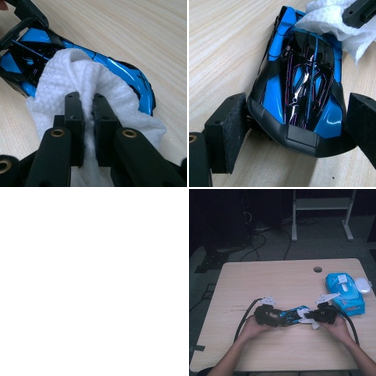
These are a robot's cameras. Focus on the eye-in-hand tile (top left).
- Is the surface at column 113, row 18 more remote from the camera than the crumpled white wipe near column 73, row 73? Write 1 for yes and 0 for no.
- 1
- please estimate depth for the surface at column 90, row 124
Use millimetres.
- 88 mm from the camera.
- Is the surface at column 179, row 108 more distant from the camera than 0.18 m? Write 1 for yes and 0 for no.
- 0
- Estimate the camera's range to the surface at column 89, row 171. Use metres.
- Close to 0.079 m.
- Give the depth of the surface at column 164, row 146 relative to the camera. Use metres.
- It's 0.128 m away.
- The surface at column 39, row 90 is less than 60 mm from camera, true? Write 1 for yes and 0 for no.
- 0
